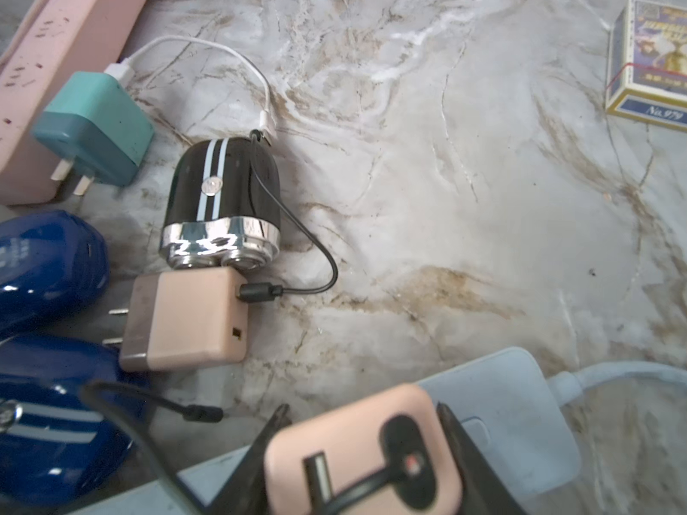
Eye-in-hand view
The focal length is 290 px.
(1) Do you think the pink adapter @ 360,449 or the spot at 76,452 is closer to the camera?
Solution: the pink adapter @ 360,449
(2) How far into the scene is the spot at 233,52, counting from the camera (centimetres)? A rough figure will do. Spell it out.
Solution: twenty-two centimetres
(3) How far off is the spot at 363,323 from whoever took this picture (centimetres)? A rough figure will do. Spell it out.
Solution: fifteen centimetres
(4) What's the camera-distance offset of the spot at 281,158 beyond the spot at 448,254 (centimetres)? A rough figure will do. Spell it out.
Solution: three centimetres
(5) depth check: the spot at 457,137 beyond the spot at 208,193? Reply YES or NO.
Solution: YES
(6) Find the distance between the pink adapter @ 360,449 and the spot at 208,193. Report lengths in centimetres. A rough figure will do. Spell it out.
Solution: thirteen centimetres
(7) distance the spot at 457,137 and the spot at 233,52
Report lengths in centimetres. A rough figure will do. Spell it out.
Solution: seventeen centimetres
